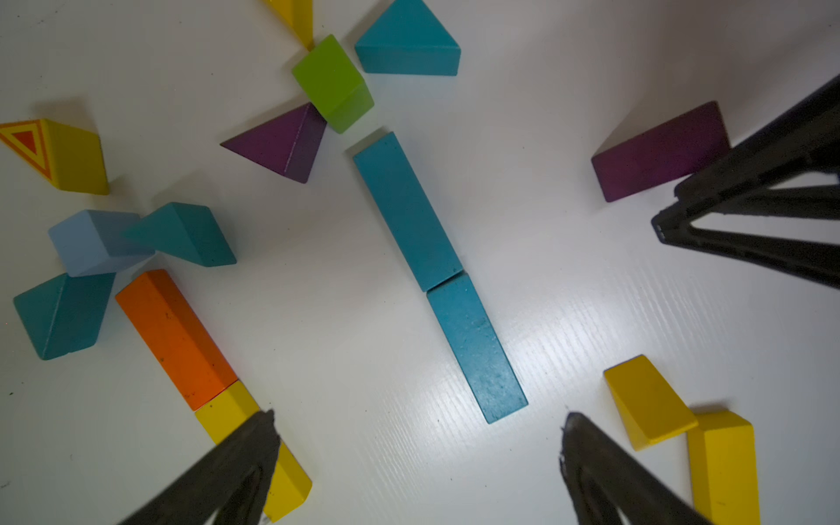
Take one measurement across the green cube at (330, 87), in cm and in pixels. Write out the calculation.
Real size ≈ 2.9 cm
Edge pixels: (311, 101), (356, 69)
Size in the image = √((356 − 311)² + (101 − 69)²) = 55 px
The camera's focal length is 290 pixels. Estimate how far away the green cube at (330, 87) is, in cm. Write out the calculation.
Depth = focal length × real size ÷ size in the image = 290 × 2.9 ÷ 55 = 15.3 cm
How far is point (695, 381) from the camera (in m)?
0.20
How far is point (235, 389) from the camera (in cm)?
20.1
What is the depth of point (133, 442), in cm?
21.7
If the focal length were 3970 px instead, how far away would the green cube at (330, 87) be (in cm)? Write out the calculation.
Depth = focal length × real size ÷ size in the image = 3970 × 2.9 ÷ 55 = 209.3 cm
